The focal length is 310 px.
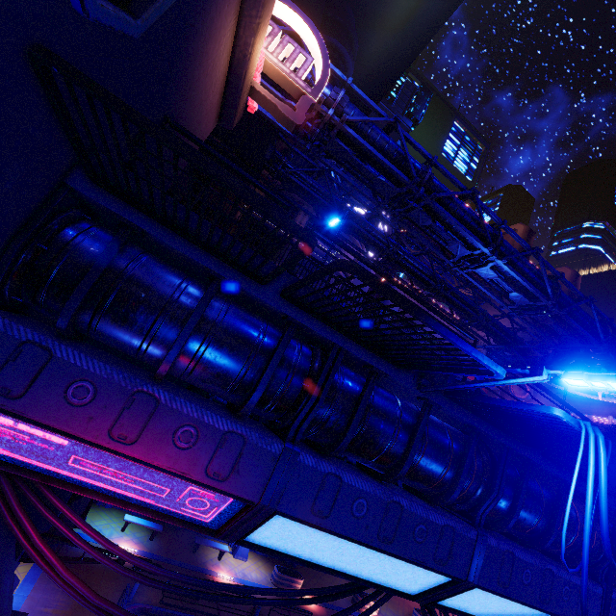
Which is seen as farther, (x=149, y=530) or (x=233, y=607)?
(x=149, y=530)

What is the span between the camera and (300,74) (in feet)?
33.4

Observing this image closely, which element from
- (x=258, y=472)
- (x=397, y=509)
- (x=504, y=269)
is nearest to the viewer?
(x=258, y=472)

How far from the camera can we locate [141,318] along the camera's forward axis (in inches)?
189

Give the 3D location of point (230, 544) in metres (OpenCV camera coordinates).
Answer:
(-5.86, 17.86, 23.28)

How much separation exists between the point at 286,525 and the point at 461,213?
14.6m

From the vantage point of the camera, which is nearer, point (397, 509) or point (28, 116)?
point (28, 116)

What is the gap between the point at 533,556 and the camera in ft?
23.9

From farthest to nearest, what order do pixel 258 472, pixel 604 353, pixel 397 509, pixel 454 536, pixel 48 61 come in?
pixel 604 353
pixel 454 536
pixel 397 509
pixel 258 472
pixel 48 61

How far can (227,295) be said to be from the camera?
6441 mm

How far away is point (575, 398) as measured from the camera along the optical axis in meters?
35.1

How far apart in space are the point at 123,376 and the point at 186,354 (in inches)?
36.3

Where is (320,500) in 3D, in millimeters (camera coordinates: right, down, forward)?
(227, 3361, 5391)

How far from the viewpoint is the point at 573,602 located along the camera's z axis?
24.9 feet

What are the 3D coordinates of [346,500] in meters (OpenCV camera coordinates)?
(0.71, 3.50, 5.58)

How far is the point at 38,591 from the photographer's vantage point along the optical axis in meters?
12.8

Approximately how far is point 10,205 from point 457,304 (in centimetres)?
2771

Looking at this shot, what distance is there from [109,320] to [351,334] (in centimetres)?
401

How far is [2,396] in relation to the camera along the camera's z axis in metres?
3.91

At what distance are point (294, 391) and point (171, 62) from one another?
6.02m

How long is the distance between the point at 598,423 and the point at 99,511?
112 ft

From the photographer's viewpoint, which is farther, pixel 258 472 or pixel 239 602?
pixel 239 602

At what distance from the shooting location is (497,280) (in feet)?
54.5
